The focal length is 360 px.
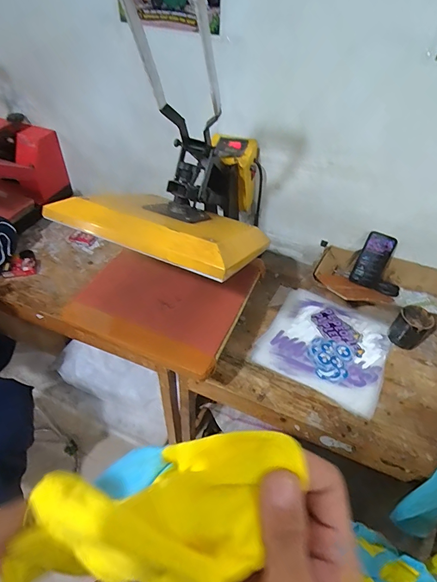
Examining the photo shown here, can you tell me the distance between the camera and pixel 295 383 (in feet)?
2.96

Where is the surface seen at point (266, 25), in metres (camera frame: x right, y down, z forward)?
(0.133, -0.726, 0.950)

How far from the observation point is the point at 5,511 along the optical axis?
0.47 meters

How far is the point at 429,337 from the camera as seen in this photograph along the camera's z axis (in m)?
1.02

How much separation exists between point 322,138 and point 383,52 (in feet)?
1.79

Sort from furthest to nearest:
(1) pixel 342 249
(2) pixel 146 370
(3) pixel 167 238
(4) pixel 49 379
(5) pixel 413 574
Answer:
(4) pixel 49 379 → (2) pixel 146 370 → (1) pixel 342 249 → (5) pixel 413 574 → (3) pixel 167 238

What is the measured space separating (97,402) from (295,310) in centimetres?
106.8

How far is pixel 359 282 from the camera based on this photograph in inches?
44.20

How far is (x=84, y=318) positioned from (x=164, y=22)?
75.8cm

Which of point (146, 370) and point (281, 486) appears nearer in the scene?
point (281, 486)

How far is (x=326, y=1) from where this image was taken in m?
1.01

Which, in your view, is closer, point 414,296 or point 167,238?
point 167,238

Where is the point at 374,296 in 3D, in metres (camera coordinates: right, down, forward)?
(0.479, 0.016, 1.099)

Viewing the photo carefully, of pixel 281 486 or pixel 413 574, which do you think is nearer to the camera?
pixel 281 486

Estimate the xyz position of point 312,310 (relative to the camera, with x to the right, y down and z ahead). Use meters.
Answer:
(0.281, 0.056, 1.069)

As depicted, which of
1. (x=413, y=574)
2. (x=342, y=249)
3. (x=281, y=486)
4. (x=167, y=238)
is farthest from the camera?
(x=342, y=249)

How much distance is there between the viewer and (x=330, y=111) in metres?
1.19

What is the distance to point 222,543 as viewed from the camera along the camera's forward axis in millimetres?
188

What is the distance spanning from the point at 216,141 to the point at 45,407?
140.1cm

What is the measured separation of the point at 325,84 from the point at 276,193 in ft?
1.39

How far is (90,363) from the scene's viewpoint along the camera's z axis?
1.54 m

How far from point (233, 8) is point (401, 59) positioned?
27.12 inches

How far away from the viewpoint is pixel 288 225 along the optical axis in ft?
3.78
